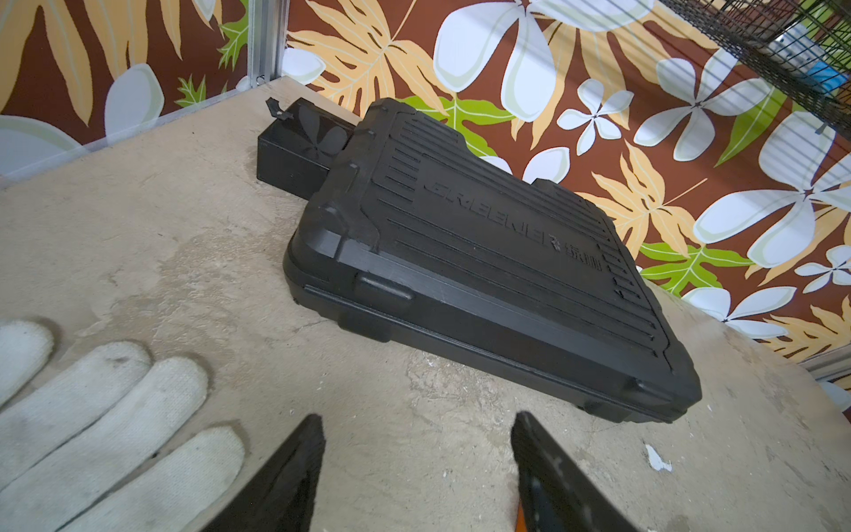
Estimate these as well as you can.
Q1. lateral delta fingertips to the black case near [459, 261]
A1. right by 2.7 cm

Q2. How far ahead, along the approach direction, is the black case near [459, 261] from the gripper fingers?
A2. 13.8 cm

